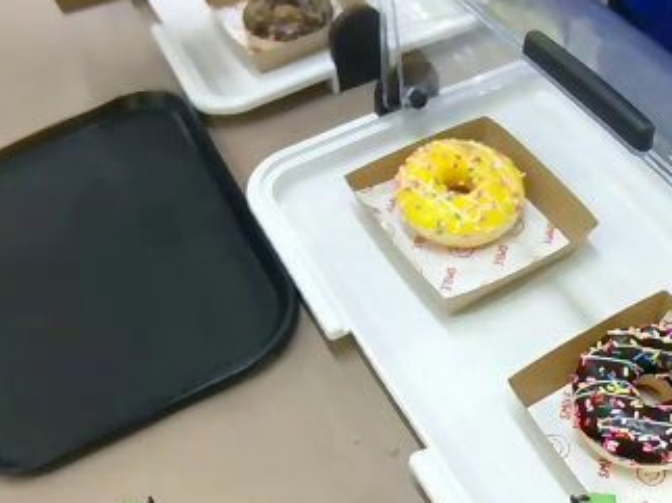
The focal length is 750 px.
What distance is the spot at (182,371) from the camera at?
Answer:
About 50 centimetres
How far does the camera sit from the chocolate donut at (290,13)?
Answer:
About 72 centimetres
Compute the norm of the vector from the spot at (182,371) to the chocolate donut at (290,13).
Answer:
About 39 centimetres
Of the spot at (161,208) and the spot at (338,466), is the latter farther from the camera? Reply YES or NO.
Answer:
NO
